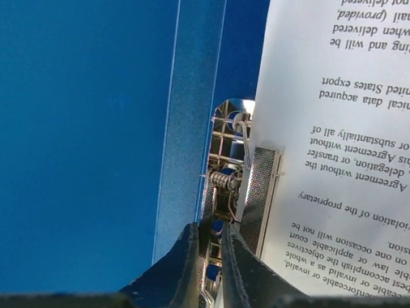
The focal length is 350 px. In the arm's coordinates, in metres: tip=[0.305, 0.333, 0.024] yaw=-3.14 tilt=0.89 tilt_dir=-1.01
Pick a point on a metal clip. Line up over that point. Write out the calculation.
Metal clip: at (230, 178)
Where the gripper would land: (218, 228)
Gap right in the picture ≈ 0.003 m
Gap up in the picture ≈ 0.023 m
Picture right, in the arm's axes = (cos(yaw), sin(yaw)) = (cos(-3.14), sin(-3.14)) = (-1.000, -0.002)
Picture up, in the arm's axes = (-sin(yaw), cos(yaw)) = (0.002, -1.000)
Move = gap right · picture right + gap up · picture up = 0.003 · (-1.000, -0.002) + 0.023 · (0.002, -1.000) = (-0.003, -0.023) m
Goal = tip + move = (0.305, 0.333) + (-0.003, -0.023) = (0.302, 0.310) m
Length of the move = √((-0.003)² + (-0.023)²) = 0.023 m
Lined up before moving (within 0.02 m)? 0.023 ≥ 0.02, so no
